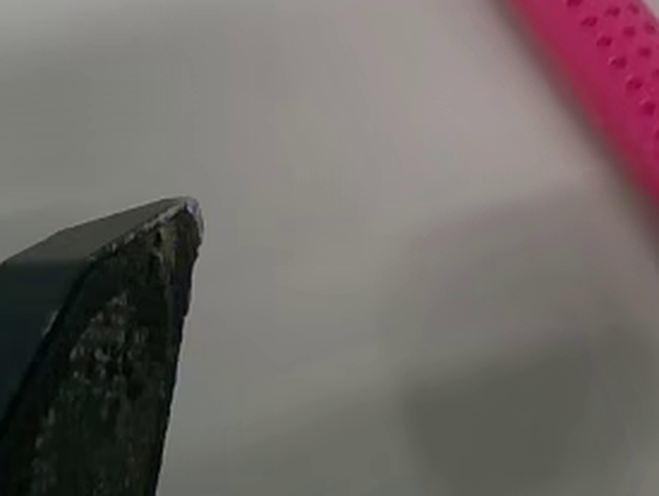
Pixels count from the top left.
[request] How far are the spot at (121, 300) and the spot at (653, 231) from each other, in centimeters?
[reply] approx. 8.7cm
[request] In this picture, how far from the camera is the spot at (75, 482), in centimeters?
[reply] approx. 7.3cm
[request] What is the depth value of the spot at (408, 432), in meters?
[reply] approx. 0.120m
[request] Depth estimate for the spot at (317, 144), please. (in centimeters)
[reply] approx. 13.7cm
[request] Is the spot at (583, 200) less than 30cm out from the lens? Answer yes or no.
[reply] yes
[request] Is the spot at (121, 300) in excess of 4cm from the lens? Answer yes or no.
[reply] yes
